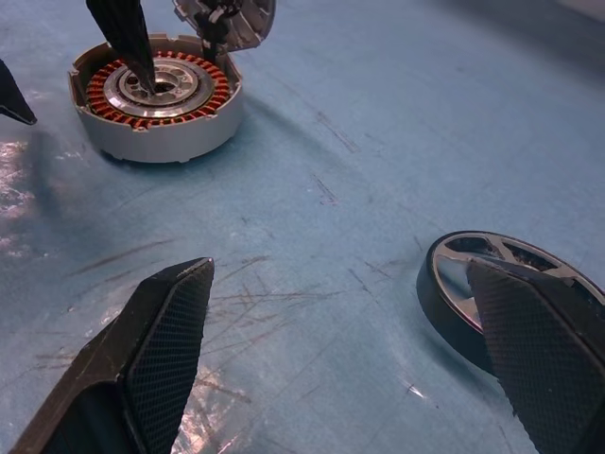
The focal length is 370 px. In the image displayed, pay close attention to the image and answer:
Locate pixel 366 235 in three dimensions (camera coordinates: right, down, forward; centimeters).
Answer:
(3.8, 0.4, 20.7)

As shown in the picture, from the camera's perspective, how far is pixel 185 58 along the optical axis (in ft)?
0.767

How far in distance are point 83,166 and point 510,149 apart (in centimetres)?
29.2

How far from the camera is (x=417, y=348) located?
171mm

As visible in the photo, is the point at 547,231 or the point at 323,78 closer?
the point at 547,231

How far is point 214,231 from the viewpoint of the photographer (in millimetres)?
193

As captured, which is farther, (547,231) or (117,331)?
(547,231)

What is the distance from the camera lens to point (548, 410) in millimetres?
70

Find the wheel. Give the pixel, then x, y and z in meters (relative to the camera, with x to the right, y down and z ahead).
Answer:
[441, 300], at (0.062, 0.031, 0.159)

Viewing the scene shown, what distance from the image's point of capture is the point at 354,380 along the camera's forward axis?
0.518ft

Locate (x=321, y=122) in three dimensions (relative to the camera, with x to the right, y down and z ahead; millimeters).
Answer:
(17, -75, 264)

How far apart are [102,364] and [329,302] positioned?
5.03 inches

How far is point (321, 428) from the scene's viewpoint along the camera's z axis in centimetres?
14.5

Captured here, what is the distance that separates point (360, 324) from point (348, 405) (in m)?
0.036

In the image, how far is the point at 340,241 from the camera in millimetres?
202

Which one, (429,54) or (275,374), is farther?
(429,54)

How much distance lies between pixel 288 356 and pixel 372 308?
0.156 ft

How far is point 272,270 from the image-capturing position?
184 millimetres
